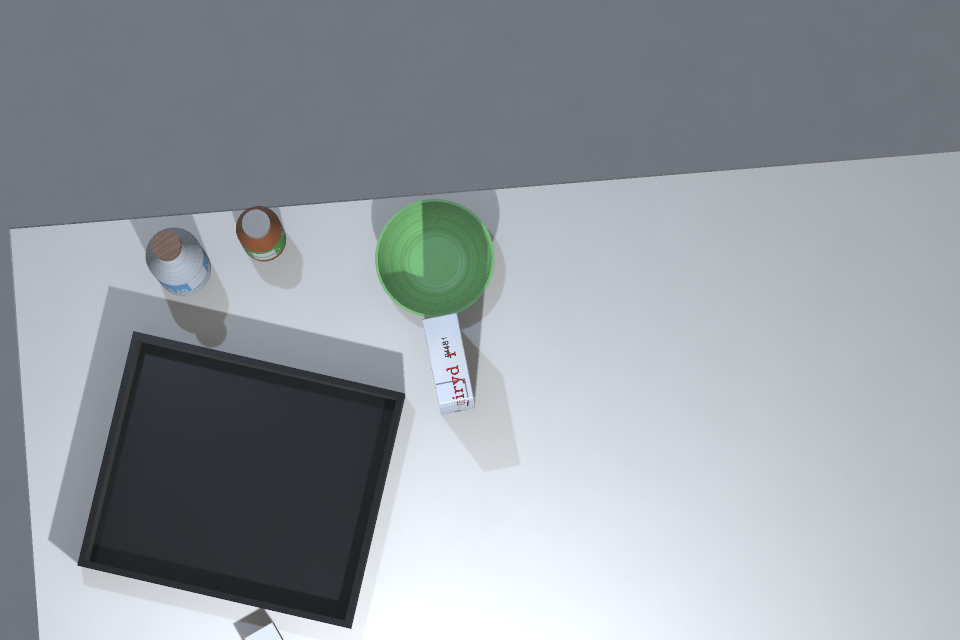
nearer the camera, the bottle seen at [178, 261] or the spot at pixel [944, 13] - the bottle seen at [178, 261]
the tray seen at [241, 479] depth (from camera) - 4.10 m
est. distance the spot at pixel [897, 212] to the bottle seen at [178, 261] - 0.80 m
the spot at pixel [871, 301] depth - 4.12 m
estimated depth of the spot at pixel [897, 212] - 4.13 m
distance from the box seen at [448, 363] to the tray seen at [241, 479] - 0.30 m
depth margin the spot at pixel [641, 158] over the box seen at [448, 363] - 1.09 m
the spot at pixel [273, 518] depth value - 4.09 m
